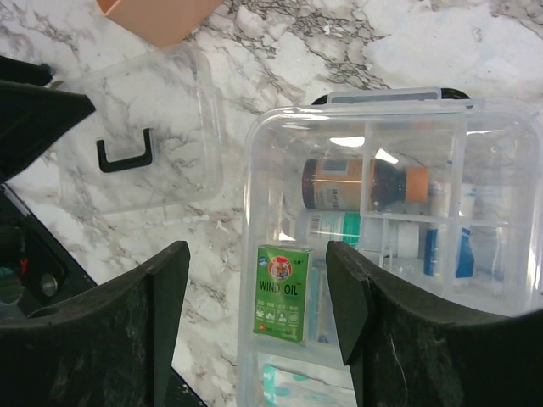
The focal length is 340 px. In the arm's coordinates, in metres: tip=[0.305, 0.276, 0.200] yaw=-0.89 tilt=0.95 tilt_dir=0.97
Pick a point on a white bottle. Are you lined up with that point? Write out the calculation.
White bottle: pixel (335, 230)
Going straight down, the gripper lands at: (323, 228)
Error right in the image ≈ 0.011 m
Error up in the image ≈ -0.001 m
Image right, in the arm's axes = (cos(yaw), sin(yaw)) = (cos(-0.89), sin(-0.89)) = (0.629, -0.777)
Image up, in the arm's axes = (-sin(yaw), cos(yaw)) = (0.777, 0.629)
Move = error right × image right + error up × image up = 0.011 × (0.629, -0.777) + (-0.001) × (0.777, 0.629) = (0.006, -0.009) m
Target = tip + move = (0.305, 0.276) + (0.006, -0.009) = (0.311, 0.267) m
Length of the move = √(0.006² + (-0.009)²) = 0.011 m
Lined up (within 0.02 m)? 0.011 < 0.02, so yes
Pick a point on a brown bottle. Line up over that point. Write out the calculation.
Brown bottle: pixel (352, 185)
Going straight down, the gripper lands at: (323, 228)
Error right in the image ≈ 0.024 m
Error up in the image ≈ 0.036 m
Image right, in the arm's axes = (cos(yaw), sin(yaw)) = (cos(-0.89), sin(-0.89)) = (0.629, -0.777)
Image up, in the arm's axes = (-sin(yaw), cos(yaw)) = (0.777, 0.629)
Move = error right × image right + error up × image up = 0.024 × (0.629, -0.777) + 0.036 × (0.777, 0.629) = (0.043, 0.004) m
Target = tip + move = (0.305, 0.276) + (0.043, 0.004) = (0.348, 0.280) m
Length of the move = √(0.043² + 0.004²) = 0.043 m
Lined up before the move (within 0.02 m)? 0.043 ≥ 0.02, so no
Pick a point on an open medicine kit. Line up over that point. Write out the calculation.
Open medicine kit: pixel (248, 212)
Going straight down, the gripper lands at: (323, 228)
Error right in the image ≈ -0.029 m
Error up in the image ≈ 0.015 m
Image right, in the arm's axes = (cos(yaw), sin(yaw)) = (cos(-0.89), sin(-0.89)) = (0.629, -0.777)
Image up, in the arm's axes = (-sin(yaw), cos(yaw)) = (0.777, 0.629)
Move = error right × image right + error up × image up = -0.029 × (0.629, -0.777) + 0.015 × (0.777, 0.629) = (-0.007, 0.032) m
Target = tip + move = (0.305, 0.276) + (-0.007, 0.032) = (0.298, 0.308) m
Length of the move = √((-0.007)² + 0.032²) = 0.033 m
Lined up before the move (within 0.02 m)? 0.033 ≥ 0.02, so no
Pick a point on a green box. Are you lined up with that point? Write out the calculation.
Green box: pixel (282, 292)
Going straight down, the gripper lands at: (323, 228)
Error right in the image ≈ -0.008 m
Error up in the image ≈ -0.035 m
Image right, in the arm's axes = (cos(yaw), sin(yaw)) = (cos(-0.89), sin(-0.89)) = (0.629, -0.777)
Image up, in the arm's axes = (-sin(yaw), cos(yaw)) = (0.777, 0.629)
Move = error right × image right + error up × image up = -0.008 × (0.629, -0.777) + (-0.035) × (0.777, 0.629) = (-0.032, -0.016) m
Target = tip + move = (0.305, 0.276) + (-0.032, -0.016) = (0.273, 0.260) m
Length of the move = √((-0.032)² + (-0.016)²) = 0.036 m
Lined up (within 0.02 m)? 0.036 ≥ 0.02, so no
